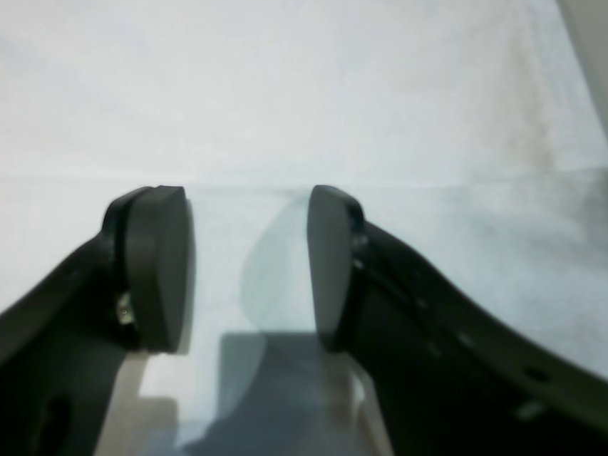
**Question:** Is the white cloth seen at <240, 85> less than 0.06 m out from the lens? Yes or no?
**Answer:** No

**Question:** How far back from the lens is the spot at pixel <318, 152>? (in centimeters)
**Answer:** 14.3 cm

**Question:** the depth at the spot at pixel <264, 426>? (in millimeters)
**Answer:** 105 mm

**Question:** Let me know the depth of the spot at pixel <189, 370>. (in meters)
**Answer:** 0.107 m

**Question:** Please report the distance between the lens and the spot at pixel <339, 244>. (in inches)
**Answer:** 3.6 in

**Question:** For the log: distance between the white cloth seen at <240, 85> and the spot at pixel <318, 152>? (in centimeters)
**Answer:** 4.0 cm

